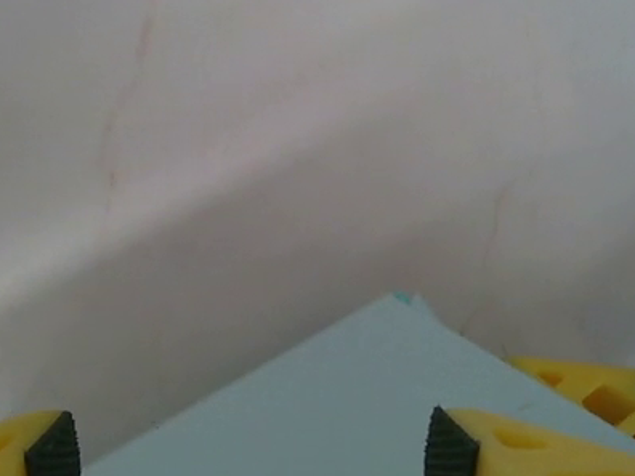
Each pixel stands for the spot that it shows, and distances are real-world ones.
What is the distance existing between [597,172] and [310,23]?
14.7 centimetres

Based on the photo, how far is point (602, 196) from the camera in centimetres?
30.0

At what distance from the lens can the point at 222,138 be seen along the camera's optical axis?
0.822 feet

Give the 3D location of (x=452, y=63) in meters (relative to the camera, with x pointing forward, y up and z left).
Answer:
(0.285, 0.078, -0.060)

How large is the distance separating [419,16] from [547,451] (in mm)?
238

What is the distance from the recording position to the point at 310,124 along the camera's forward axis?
0.262 m

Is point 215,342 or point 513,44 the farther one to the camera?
point 513,44

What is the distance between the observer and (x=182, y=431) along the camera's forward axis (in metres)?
0.228

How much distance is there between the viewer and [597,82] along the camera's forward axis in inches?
12.05

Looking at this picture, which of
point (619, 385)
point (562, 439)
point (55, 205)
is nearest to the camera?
point (562, 439)

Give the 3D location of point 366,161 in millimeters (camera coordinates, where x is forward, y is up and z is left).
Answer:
(268, 32, -20)

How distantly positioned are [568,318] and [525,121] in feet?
0.290

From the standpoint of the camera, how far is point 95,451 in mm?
224

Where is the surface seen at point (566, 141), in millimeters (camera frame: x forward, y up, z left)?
(297, 44, -112)

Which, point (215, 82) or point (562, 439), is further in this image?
point (215, 82)

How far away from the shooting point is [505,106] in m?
0.290

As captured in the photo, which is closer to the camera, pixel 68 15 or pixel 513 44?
pixel 68 15

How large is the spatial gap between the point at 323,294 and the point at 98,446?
0.102m

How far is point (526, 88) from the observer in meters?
0.294

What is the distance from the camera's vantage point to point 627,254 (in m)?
0.300

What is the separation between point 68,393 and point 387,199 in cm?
14.7

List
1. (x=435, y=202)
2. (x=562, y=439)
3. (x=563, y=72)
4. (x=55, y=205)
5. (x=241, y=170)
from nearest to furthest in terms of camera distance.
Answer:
1. (x=562, y=439)
2. (x=55, y=205)
3. (x=241, y=170)
4. (x=435, y=202)
5. (x=563, y=72)

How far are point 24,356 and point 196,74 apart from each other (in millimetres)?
127
